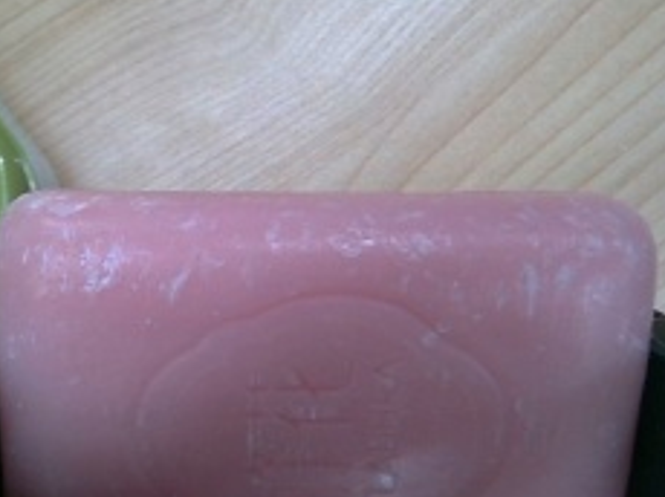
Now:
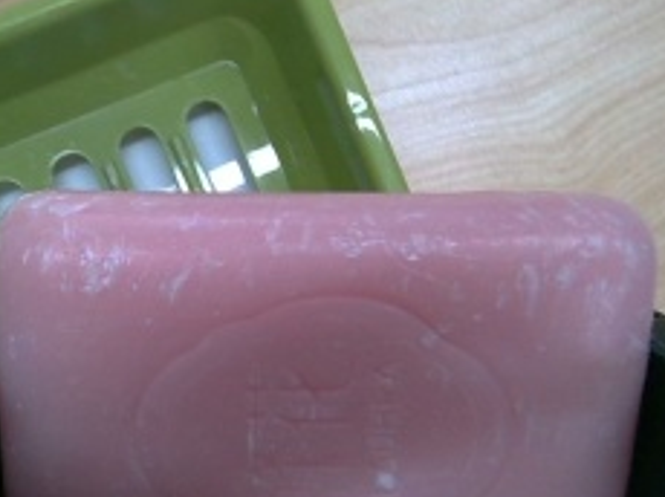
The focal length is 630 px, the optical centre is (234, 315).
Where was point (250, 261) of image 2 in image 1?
moved
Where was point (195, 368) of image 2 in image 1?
moved
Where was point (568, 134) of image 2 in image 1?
out of view
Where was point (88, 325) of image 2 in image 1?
moved
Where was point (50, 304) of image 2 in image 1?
moved
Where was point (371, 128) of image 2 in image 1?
out of view
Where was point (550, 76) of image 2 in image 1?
out of view
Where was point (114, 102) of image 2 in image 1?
out of view
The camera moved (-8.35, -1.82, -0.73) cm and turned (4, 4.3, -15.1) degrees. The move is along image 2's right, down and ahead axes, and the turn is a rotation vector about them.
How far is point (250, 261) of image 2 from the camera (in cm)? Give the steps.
Match in image 1: it moved, so can't triangulate
Depth by eye ≈ 6.6 cm
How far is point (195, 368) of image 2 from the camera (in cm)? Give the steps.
Match in image 1: it moved, so can't triangulate
Depth by eye ≈ 6.9 cm
